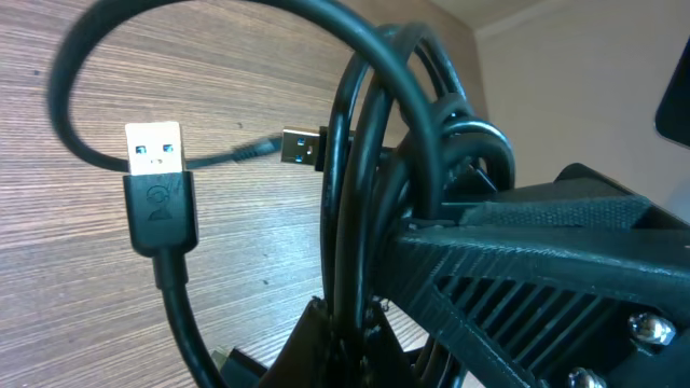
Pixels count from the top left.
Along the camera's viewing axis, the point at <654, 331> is 8 centimetres out.
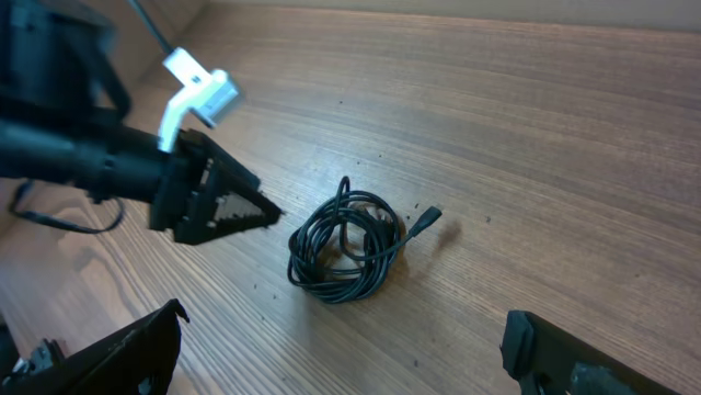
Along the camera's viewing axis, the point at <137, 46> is 84 centimetres out.
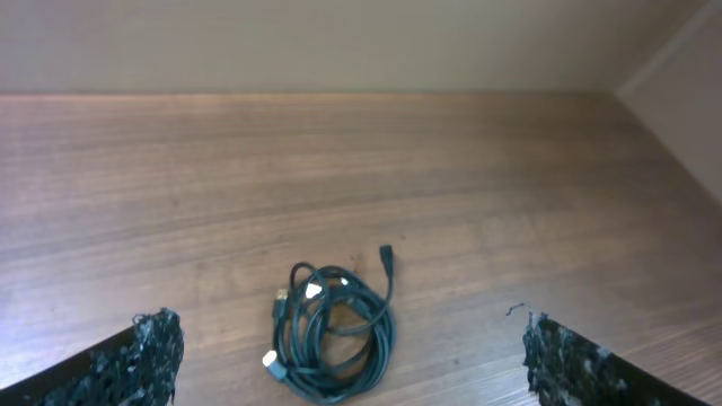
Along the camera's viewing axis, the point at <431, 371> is 40 centimetres out.
